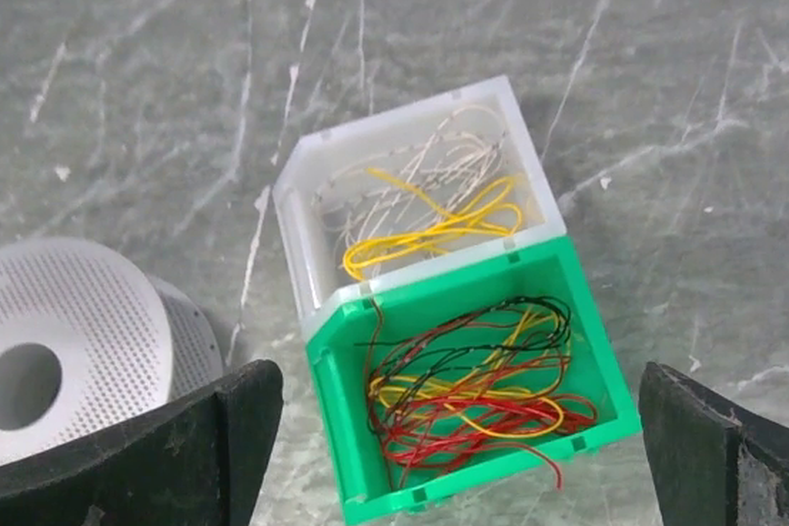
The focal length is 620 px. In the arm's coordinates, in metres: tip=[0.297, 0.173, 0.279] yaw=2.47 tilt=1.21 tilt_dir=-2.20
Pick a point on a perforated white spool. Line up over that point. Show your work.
Perforated white spool: pixel (53, 298)
Going straight down, the gripper lands at: (506, 457)
Gap right in the image ≈ -0.292 m
Gap up in the image ≈ 0.101 m
Image right, in the arm's axes = (cos(yaw), sin(yaw)) = (cos(2.47), sin(2.47)) = (-0.783, 0.622)
Image up, in the arm's axes = (-sin(yaw), cos(yaw)) = (-0.622, -0.783)
Move = gap right · image right + gap up · image up = -0.292 · (-0.783, 0.622) + 0.101 · (-0.622, -0.783) = (0.166, -0.261) m
Goal = tip + move = (0.297, 0.173) + (0.166, -0.261) = (0.463, -0.088) m
Length of the move = √(0.166² + (-0.261)²) = 0.309 m
Lined up before moving (within 0.02 m)? 0.309 ≥ 0.02, so no
